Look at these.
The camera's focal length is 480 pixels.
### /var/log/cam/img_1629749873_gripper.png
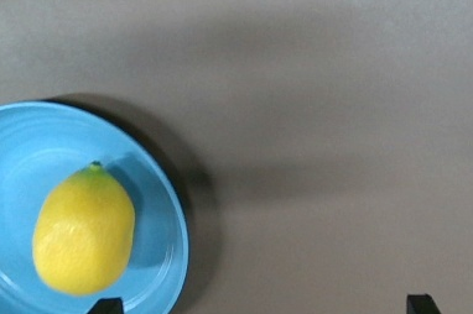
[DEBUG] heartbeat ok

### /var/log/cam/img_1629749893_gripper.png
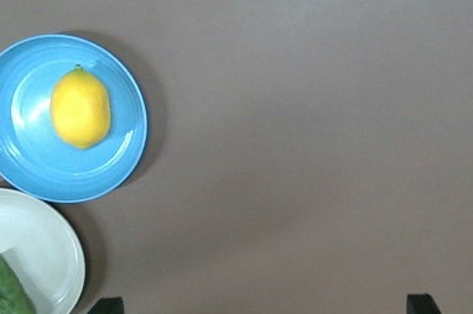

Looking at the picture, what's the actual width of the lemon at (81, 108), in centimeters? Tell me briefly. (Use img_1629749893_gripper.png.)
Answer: Around 7.4 cm, I'd say.
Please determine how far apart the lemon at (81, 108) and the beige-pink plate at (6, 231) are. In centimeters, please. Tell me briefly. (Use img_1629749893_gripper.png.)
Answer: Approximately 21.5 cm.
